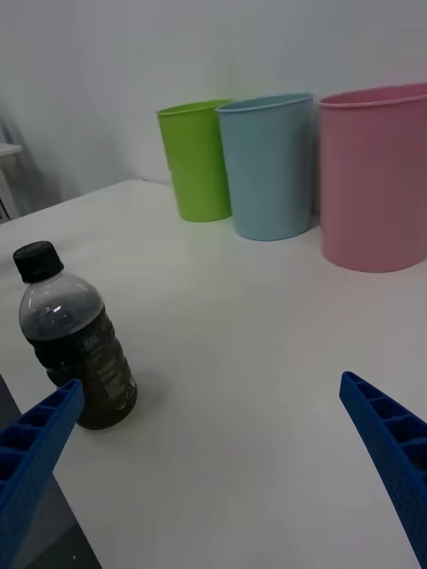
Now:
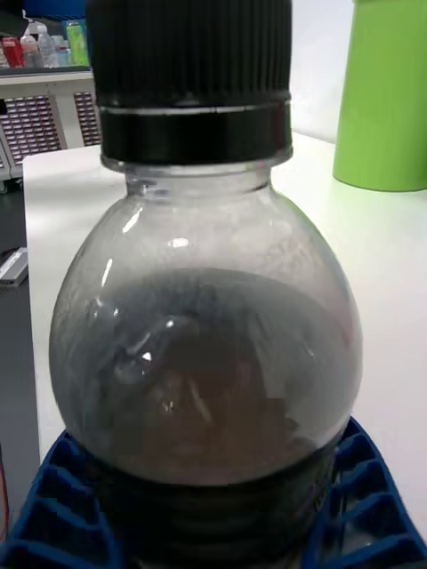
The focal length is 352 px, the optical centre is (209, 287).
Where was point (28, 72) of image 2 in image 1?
out of view
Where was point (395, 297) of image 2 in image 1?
[199, 287]
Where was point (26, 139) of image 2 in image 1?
out of view
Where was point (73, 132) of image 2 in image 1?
out of view
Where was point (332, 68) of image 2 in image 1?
hidden
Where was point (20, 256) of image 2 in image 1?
out of view
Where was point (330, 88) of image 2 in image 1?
hidden
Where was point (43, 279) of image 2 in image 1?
out of view
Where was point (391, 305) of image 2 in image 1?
[196, 292]
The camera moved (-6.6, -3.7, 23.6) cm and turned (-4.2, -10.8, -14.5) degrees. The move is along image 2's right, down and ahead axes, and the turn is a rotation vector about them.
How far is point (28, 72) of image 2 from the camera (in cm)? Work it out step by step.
In image 1: out of view, so can't triangulate
Estimated depth ≈ 127.4 cm
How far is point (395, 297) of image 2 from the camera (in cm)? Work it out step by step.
In image 1: (199, 287)
Lens distortion: small
Corrected for the turn = (199, 287) rotated by (4.2, 10.8, 14.5) degrees = (269, 267)
Disparity in x = 269 - 395 = -126 px
Pixels from centre = 269 - 209 = 60 px
Depth = (focal length * move right - pixels from centre * move ahead) / disparity = (352 * (-6.6) - 60 * 23.6) / (-126) = (-2323.2 - 1416) / (-126) = -3739.2 / (-126) = 29.7 cm
